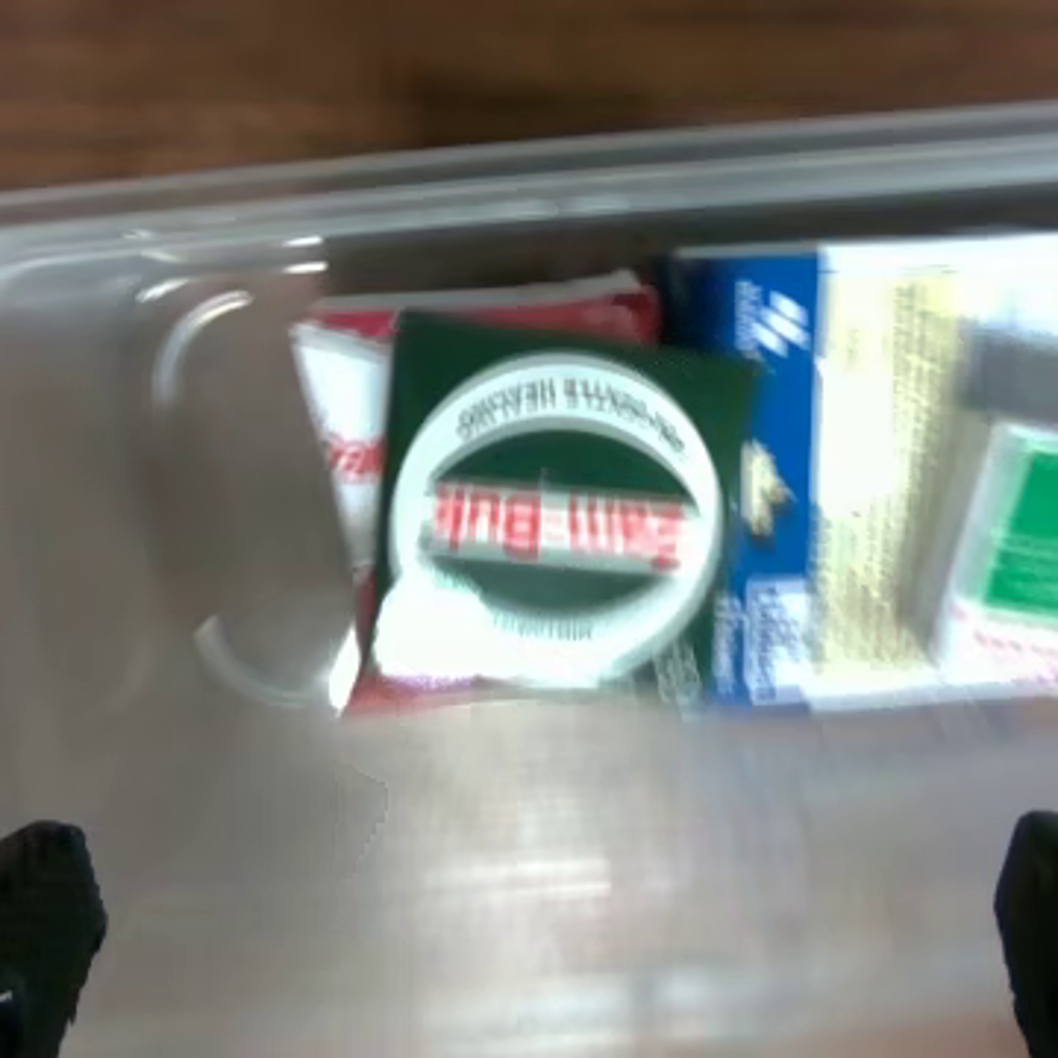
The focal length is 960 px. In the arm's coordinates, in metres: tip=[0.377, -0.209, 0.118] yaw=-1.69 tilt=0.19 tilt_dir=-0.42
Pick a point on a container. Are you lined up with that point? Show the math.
Container: pixel (512, 877)
Spot straight below the gripper: (495, 612)
Offset right in the picture ≈ 0.006 m
Offset up in the picture ≈ -0.103 m
Picture right, in the arm's axes = (cos(yaw), sin(yaw)) = (cos(-1.69), sin(-1.69)) = (-0.119, -0.993)
Picture up, in the arm's axes = (-sin(yaw), cos(yaw)) = (0.993, -0.119)
Move = offset right * picture right + offset up * picture up = 0.006 * (-0.119, -0.993) + (-0.103) * (0.993, -0.119) = (-0.103, 0.006) m
Goal = tip + move = (0.377, -0.209) + (-0.103, 0.006) = (0.274, -0.203) m
Distance to move = sqrt((-0.103)^2 + 0.006^2) = 0.103 m
Lined up (within 0.02 m)? 0.103 >= 0.02, so no
